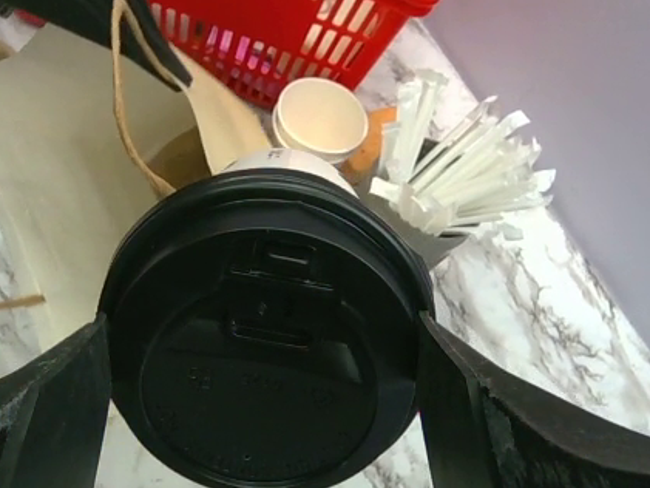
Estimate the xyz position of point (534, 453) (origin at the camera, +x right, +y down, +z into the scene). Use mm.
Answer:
(27, 27, 78)

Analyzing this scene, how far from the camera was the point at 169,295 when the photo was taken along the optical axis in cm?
13.7

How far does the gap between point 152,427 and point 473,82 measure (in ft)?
2.576

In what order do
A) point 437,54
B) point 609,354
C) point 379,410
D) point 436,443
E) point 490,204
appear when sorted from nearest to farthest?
point 436,443 → point 379,410 → point 490,204 → point 609,354 → point 437,54

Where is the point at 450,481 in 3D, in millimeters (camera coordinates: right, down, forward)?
(24, 46, 117)

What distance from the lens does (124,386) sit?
0.146 metres

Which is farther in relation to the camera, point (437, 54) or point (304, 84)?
point (437, 54)

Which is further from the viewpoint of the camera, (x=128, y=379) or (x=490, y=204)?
(x=490, y=204)

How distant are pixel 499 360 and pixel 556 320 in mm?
101

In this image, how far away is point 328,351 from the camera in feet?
0.476

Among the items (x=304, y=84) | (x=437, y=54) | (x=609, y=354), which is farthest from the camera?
(x=437, y=54)

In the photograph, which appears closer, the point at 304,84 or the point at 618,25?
the point at 304,84

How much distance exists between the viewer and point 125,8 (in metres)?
0.276

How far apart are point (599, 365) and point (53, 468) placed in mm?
709

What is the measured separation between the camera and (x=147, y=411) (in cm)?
14.9

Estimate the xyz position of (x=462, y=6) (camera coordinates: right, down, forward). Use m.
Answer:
(0.181, -0.314, 0.820)

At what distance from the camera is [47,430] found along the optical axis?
10.1cm

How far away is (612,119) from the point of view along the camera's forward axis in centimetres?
69.6

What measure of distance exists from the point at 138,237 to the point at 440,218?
0.341 meters

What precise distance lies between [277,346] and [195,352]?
0.065 feet

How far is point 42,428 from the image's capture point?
99 mm

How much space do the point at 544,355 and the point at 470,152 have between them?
27.4cm

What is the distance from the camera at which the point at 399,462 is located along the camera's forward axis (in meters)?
0.578
